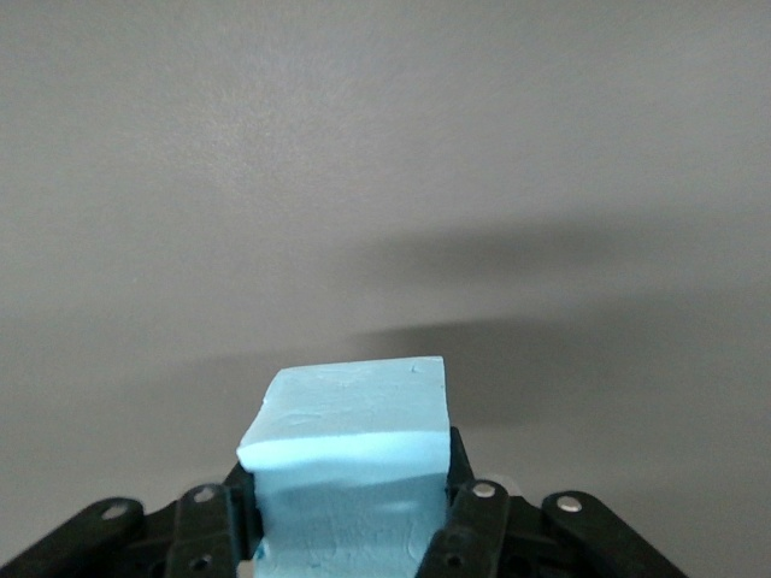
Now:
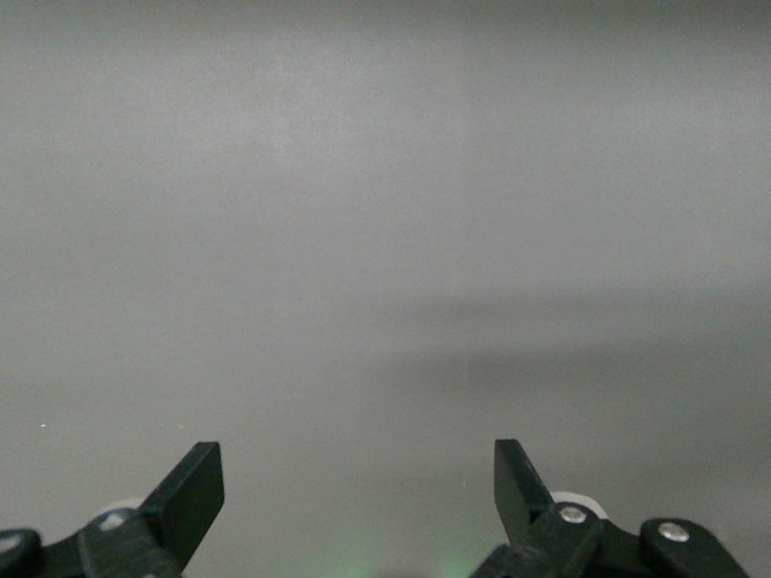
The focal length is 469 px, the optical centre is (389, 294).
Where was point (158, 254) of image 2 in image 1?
[25, 401]
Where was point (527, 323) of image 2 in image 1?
[736, 465]
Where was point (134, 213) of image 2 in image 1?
out of view
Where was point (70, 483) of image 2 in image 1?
out of view
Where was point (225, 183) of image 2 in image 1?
[126, 260]
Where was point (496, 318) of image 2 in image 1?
[675, 461]
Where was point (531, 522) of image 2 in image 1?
on the gripper
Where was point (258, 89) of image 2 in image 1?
[160, 64]
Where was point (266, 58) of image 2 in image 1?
out of view
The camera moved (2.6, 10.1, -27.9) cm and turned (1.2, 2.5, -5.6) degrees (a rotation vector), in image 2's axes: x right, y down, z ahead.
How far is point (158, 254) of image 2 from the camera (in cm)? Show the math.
In image 1: (25, 401)
Lens distortion: small
Without the rotation = (25, 401) rotated by (-1.2, -2.5, 5.6) degrees = (-20, 377)
Shift in x = -20 - 158 = -178 px
Pixels from centre = -20 - 389 = -409 px
Depth = (focal length · move right - pixels from centre · move ahead) / shift = (469 · 2.6 - (-409) · (-27.9)) / (-178) = (1219.4 - 11411.1) / (-178) = -10191.7 / (-178) = 57.3 cm
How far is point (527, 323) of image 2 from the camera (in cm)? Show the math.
In image 1: (736, 465)
Lens distortion: small
Without the rotation = (736, 465) rotated by (-1.2, -2.5, 5.6) degrees = (690, 502)
Shift in y = 502 - 323 = 179 px
Pixels from centre = 502 - 294 = 208 px
Depth = (focal length · move down - pixels from centre · move ahead) / shift = (469 · 10.1 - 208 · (-27.9)) / 179 = (4736.9 - (-5803.2)) / 179 = 10540.1 / 179 = 58.9 cm
